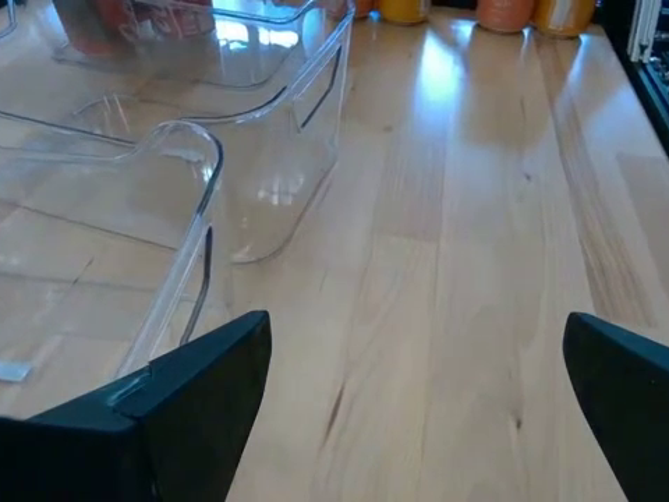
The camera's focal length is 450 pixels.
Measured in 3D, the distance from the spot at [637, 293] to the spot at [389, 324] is 6.2 in.
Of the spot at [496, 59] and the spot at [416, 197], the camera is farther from the spot at [496, 59].
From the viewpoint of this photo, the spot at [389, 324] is 9.9 in away.
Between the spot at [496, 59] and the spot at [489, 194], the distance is 9.6 in.
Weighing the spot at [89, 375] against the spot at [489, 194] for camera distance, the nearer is the spot at [89, 375].
